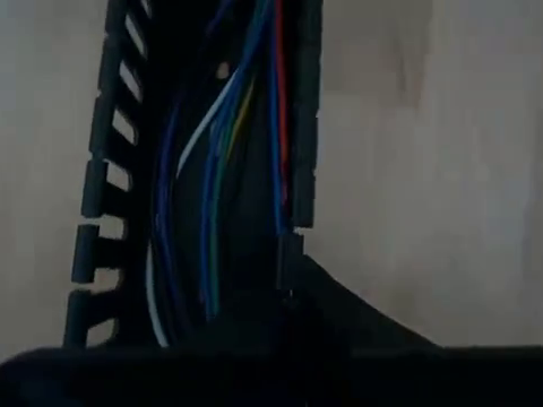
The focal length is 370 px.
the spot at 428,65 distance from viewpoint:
13.2cm
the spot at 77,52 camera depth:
12.3cm
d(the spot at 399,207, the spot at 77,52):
12.2cm
